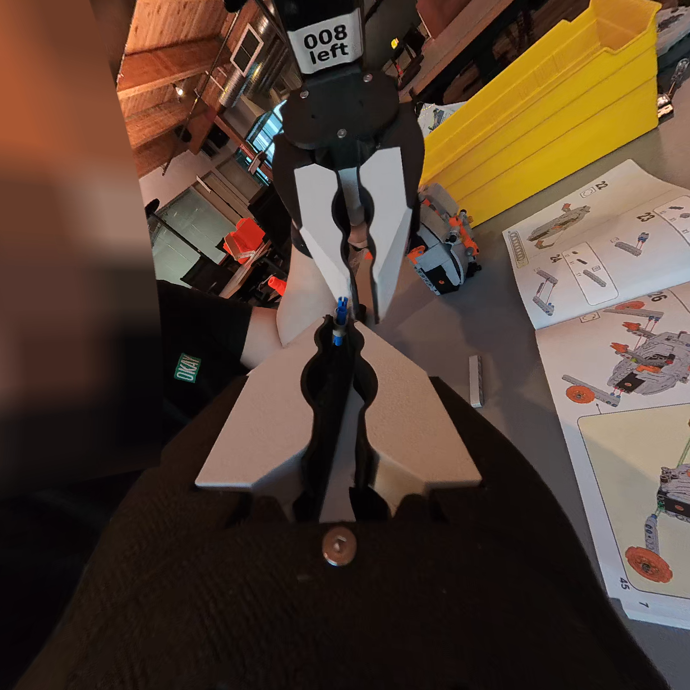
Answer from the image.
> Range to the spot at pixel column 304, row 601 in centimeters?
That's 4.4 cm.
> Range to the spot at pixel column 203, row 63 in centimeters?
That's 498.2 cm.
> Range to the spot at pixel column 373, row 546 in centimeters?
That's 5.0 cm.
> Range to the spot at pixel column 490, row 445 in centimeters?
That's 7.2 cm.
